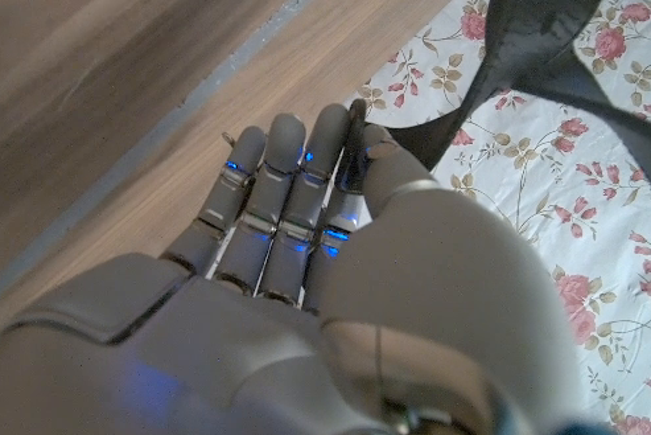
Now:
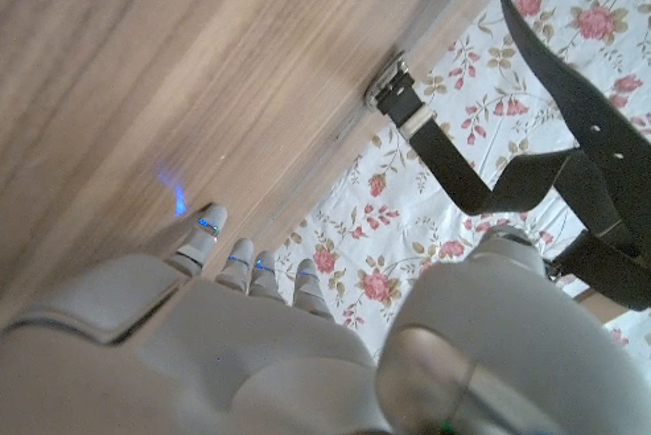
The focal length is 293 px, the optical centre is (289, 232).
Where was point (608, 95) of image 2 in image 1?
[554, 137]
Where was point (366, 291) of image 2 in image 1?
hidden
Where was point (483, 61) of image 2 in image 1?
[427, 80]
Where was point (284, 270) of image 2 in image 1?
hidden
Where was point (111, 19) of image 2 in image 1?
out of view
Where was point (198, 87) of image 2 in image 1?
out of view
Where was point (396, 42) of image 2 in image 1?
out of view
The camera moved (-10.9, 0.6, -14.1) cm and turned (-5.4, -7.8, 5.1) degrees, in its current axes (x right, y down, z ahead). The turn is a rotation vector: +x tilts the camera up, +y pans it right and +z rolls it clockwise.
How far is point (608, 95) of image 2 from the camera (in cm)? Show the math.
Match in image 1: (554, 137)
Lens distortion: small, but non-square pixels can throw off triangulation
Depth ≈ 53.6 cm
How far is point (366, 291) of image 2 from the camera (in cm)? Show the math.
Match in image 1: hidden, so can't triangulate
Depth ≈ 62.2 cm
